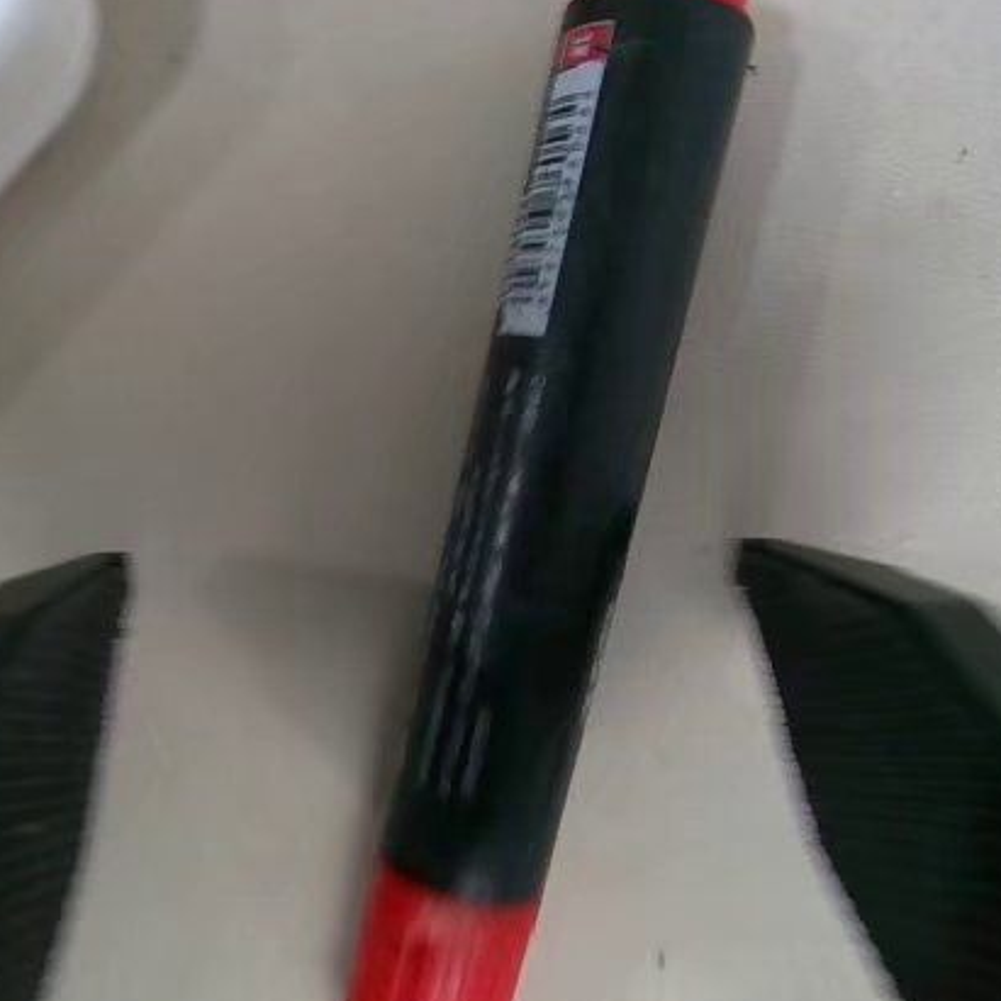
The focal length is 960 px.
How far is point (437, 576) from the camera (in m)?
0.097
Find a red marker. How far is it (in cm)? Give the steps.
Location: (656, 35)
Opposite edges: (455, 496), (630, 539)
Apparent size = sqrt((630 - 455)^2 + (539 - 496)^2) = 180 px
Physical size ≈ 1.7 cm
Depth = focal length * physical size / apparent size = 960 * 1.7 / 180 = 9.1 cm
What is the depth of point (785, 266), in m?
0.100
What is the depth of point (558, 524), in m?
0.090
